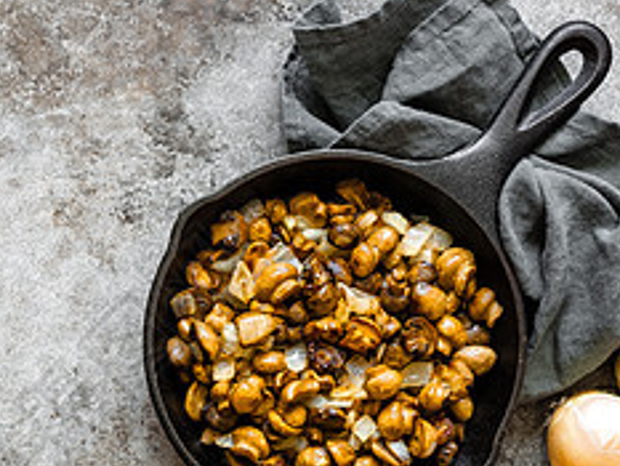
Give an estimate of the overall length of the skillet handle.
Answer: It's 114 mm long.
